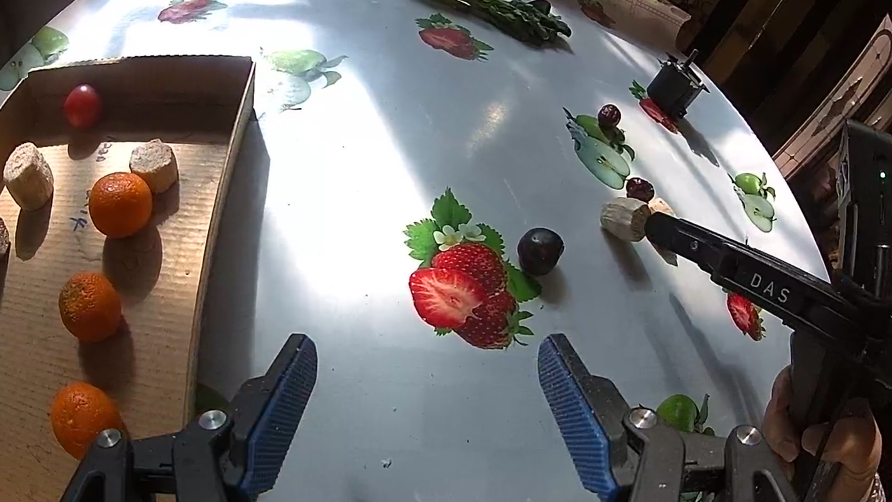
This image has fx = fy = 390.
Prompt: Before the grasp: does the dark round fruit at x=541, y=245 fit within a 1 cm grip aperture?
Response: No

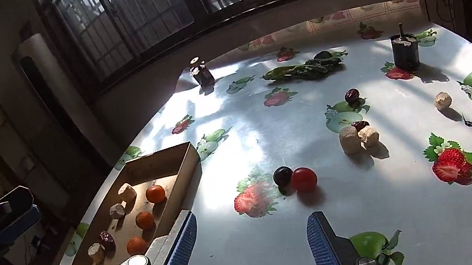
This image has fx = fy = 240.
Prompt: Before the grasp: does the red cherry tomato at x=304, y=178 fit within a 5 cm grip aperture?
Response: Yes

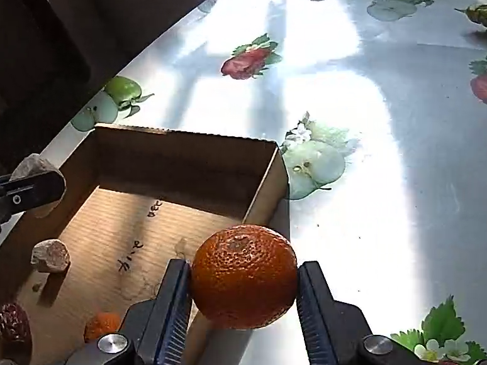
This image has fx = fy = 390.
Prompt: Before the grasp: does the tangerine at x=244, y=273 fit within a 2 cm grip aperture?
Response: No

